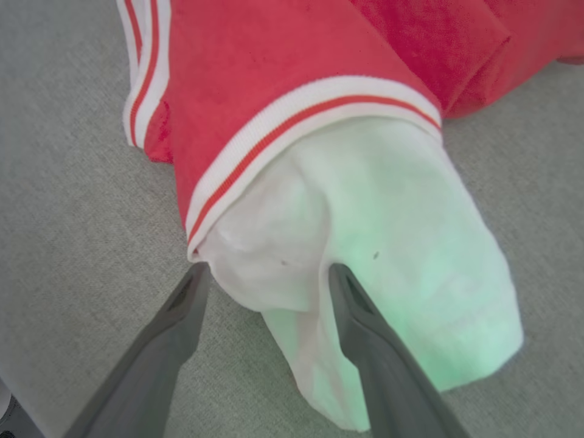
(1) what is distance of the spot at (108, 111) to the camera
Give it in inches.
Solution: I'd say 5.5 in.
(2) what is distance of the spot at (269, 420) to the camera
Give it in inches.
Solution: I'd say 5.4 in.
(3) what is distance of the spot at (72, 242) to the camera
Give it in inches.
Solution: I'd say 5.3 in.
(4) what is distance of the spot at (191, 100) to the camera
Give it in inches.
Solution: I'd say 3.9 in.
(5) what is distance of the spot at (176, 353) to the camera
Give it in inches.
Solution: I'd say 2.9 in.
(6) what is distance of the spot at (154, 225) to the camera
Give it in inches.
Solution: I'd say 5.4 in.
